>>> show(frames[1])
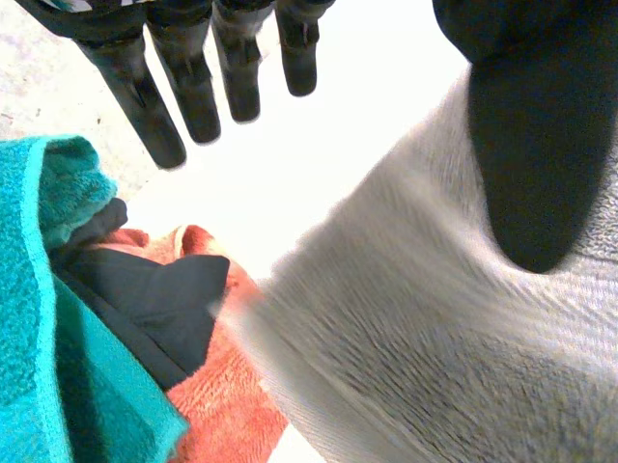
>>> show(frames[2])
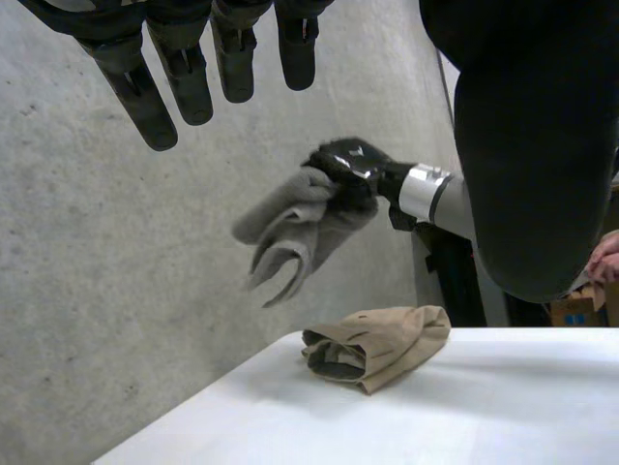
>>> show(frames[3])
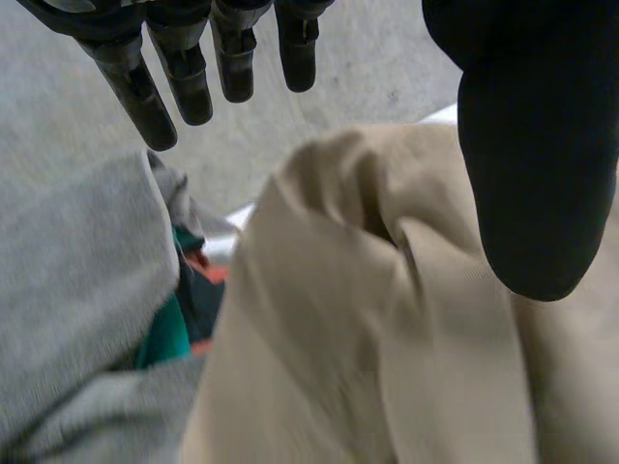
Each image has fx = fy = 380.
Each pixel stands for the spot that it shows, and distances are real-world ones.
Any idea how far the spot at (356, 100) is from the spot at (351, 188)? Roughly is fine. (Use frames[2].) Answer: 115 centimeters or so.
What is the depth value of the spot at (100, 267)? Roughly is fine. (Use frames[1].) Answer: Looks like 22 centimeters.
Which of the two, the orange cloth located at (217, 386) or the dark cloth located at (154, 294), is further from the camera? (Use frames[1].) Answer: That would be the dark cloth.
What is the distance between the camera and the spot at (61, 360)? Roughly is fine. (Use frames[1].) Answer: Maybe 18 centimeters.
